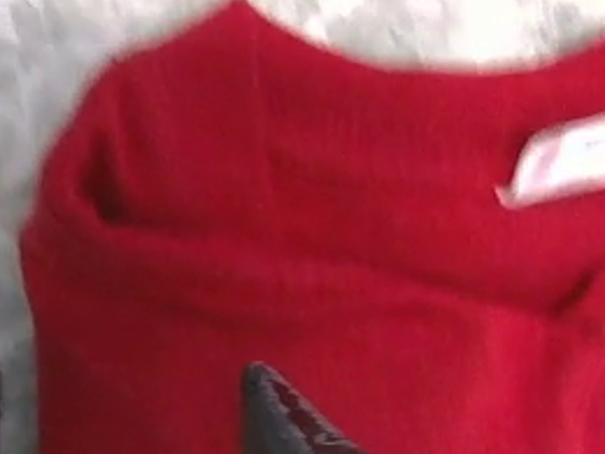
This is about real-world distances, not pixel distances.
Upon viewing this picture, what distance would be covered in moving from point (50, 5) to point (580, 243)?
4.70 inches

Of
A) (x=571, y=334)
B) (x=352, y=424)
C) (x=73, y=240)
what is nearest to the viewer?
(x=73, y=240)

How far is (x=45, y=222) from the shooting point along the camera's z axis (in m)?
0.150

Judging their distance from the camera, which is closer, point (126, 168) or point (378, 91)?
point (126, 168)

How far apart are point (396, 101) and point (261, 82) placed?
29 mm

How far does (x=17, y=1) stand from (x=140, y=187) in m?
0.039

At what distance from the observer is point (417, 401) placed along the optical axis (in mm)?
182

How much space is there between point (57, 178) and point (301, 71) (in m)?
0.051

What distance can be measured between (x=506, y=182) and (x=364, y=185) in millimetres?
33

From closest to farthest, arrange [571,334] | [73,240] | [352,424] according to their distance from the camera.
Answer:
[73,240] → [352,424] → [571,334]

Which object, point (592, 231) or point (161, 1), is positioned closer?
point (161, 1)

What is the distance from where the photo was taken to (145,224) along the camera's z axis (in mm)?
157

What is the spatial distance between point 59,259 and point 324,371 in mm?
55

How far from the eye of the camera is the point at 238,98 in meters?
0.166

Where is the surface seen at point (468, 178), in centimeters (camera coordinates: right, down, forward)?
(3.2, -0.9, 18.9)

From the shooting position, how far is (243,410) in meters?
0.156

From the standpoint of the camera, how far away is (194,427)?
161 mm

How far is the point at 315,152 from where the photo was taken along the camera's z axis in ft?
0.570

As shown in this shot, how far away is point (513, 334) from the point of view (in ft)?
0.631

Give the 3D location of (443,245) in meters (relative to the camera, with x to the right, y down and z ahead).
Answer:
(0.027, 0.004, 0.186)

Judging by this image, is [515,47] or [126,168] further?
[515,47]

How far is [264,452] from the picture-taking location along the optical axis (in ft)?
0.393

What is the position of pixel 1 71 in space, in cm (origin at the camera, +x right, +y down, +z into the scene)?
(-5.2, -2.7, 15.3)
